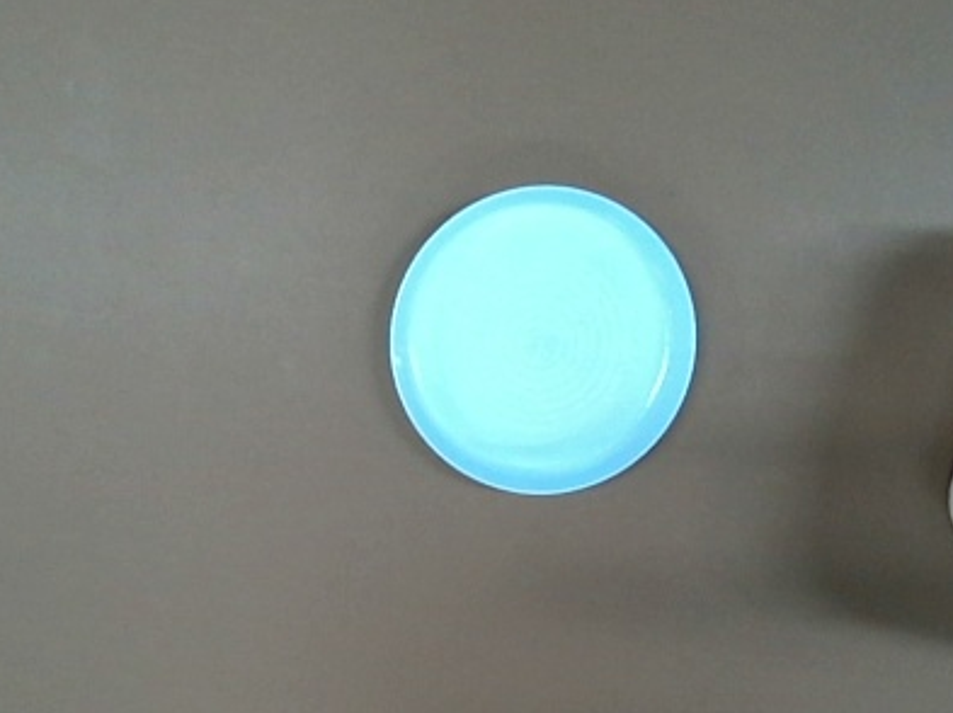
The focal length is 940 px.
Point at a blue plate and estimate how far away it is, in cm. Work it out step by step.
Position in the image: (544, 326)
Endpoints: (391, 340), (697, 340)
Span in the image = 697 - 391 = 306 px
Actual span ≈ 18.8 cm
Distance from the camera = focal length × actual span / span in the image = 940 × 18.8 / 306 = 57.8 cm
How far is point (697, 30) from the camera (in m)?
0.558
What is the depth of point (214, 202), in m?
0.576
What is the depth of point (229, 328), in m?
0.590
